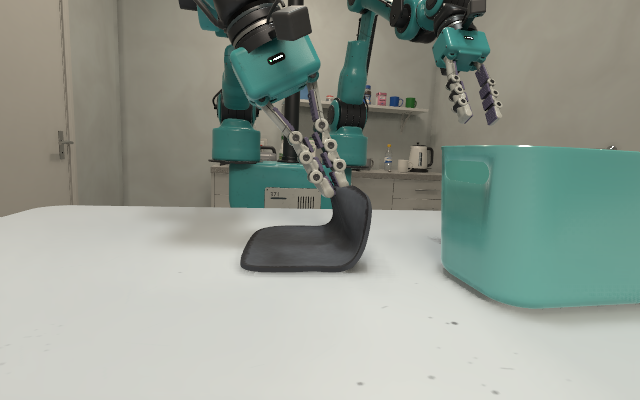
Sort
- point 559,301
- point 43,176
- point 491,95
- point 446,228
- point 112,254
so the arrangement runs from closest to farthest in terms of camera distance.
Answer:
point 559,301, point 446,228, point 112,254, point 491,95, point 43,176

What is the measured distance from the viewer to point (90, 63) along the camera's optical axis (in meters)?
2.10

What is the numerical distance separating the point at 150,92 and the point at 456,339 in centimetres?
292.2

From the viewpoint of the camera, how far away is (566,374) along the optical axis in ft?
0.57

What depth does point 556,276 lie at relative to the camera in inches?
9.28

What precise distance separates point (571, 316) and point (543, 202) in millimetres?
88

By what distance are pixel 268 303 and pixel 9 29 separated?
73.99 inches

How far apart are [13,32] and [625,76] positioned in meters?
2.64

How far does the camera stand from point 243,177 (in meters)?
1.04

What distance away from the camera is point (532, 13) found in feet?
6.53

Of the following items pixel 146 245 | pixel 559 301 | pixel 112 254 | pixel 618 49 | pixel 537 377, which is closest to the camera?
pixel 537 377

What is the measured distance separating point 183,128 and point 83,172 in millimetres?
838

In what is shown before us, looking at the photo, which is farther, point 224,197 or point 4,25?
point 224,197

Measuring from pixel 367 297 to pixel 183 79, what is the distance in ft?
9.23

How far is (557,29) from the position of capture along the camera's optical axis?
1823 mm

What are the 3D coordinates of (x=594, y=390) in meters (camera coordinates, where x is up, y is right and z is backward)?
(-0.092, 0.132, -0.163)

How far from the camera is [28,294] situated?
0.768 feet

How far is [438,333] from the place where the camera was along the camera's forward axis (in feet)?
0.69

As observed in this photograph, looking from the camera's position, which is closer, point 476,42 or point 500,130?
point 476,42

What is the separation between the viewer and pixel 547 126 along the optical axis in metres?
1.87

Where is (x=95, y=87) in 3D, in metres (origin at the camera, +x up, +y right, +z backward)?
(0.722, -1.441, -2.170)

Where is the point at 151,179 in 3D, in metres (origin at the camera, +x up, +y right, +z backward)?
(0.164, -1.345, -2.700)

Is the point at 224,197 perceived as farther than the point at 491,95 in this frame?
Yes
